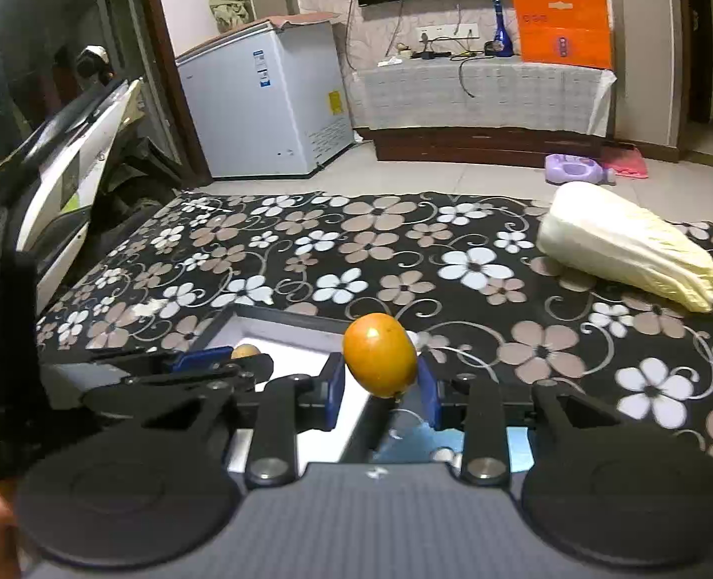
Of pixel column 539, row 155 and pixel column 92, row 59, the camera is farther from pixel column 539, row 155.
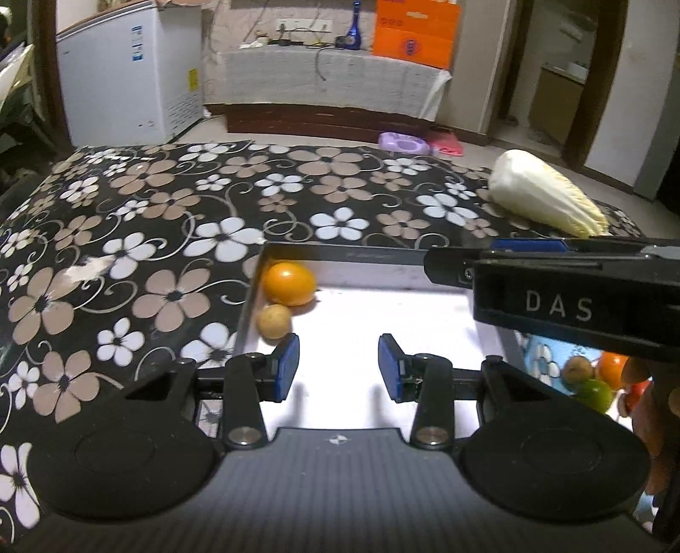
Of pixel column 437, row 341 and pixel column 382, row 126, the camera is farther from pixel column 382, row 126.
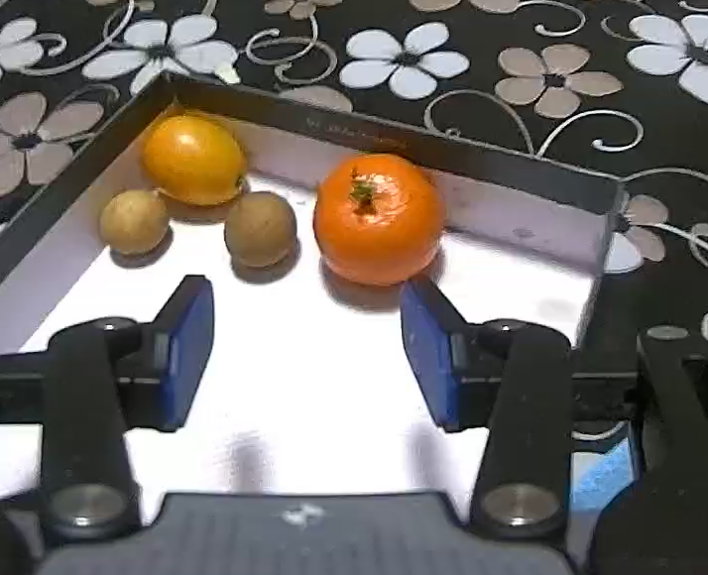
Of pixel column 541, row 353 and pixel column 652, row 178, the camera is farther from pixel column 652, row 178.
